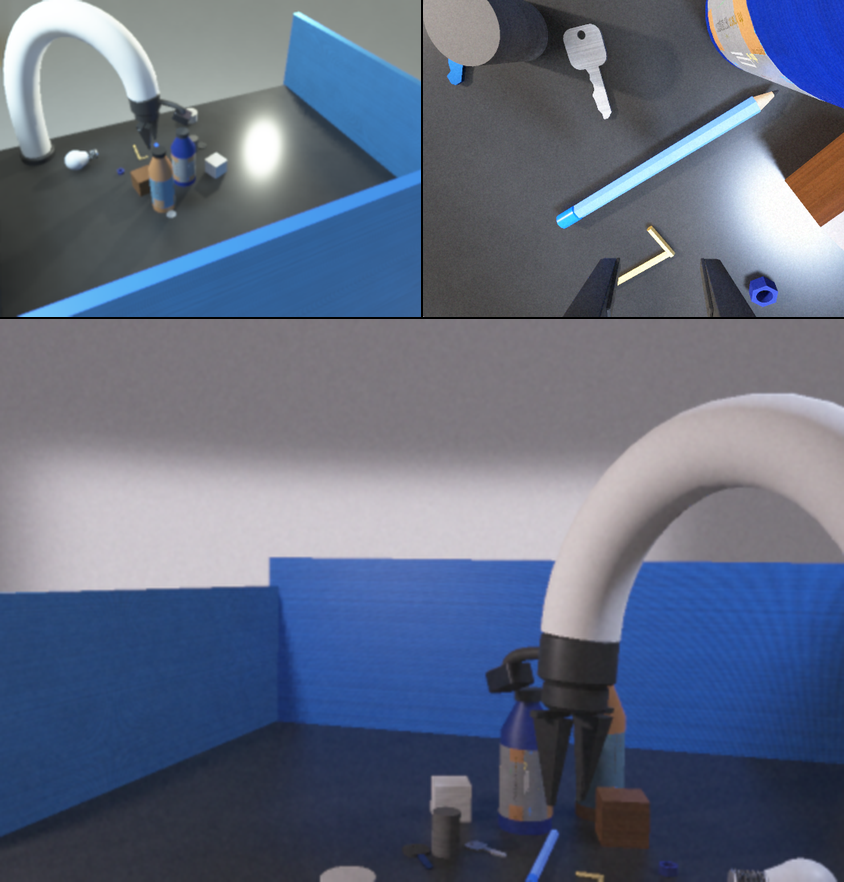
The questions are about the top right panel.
fingertip centering move for the nut at 765,295 = right: 0.070 m, down: 0.075 m
the pencil at 666,158 offset left or right of the gripper = right: 0.003 m
left-right and up-down from the tool axis to the cylinder at 483,25 = left: 0.064 m, up: 0.088 m
fingertips to the hex key at 652,261 = 0.074 m
lateral correction for the key at 589,60 = left: 0.035 m
the key at 589,60 vertical alignment error from the gripper's centerline, hand camera = up: 0.074 m
